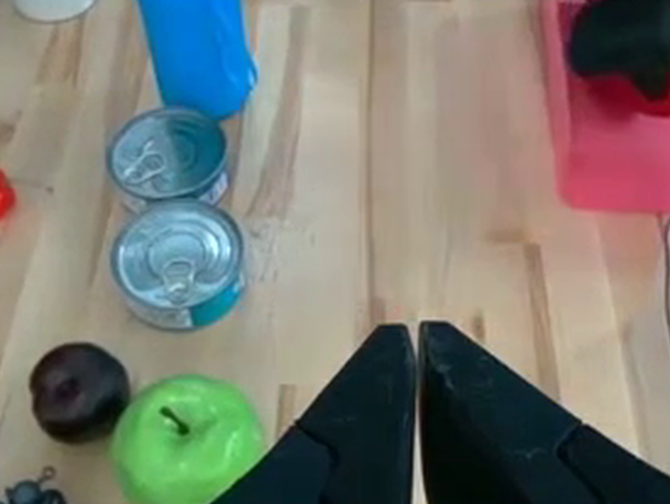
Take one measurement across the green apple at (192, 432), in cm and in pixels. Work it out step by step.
Real span: about 7.4 cm
Opposite edges: (126, 488), (241, 393)
Apparent span = sqrt((241 - 126)^2 + (488 - 393)^2) = 149 px
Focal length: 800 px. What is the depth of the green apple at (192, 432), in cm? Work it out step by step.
Depth = focal length * real span / apparent span = 800 * 7.4 / 149 = 39.7 cm
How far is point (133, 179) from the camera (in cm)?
55.4
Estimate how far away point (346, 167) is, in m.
0.602
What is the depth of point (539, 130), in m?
0.627
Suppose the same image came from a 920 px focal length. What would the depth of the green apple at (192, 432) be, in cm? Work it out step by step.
Depth = focal length * real span / apparent span = 920 * 7.4 / 149 = 45.7 cm
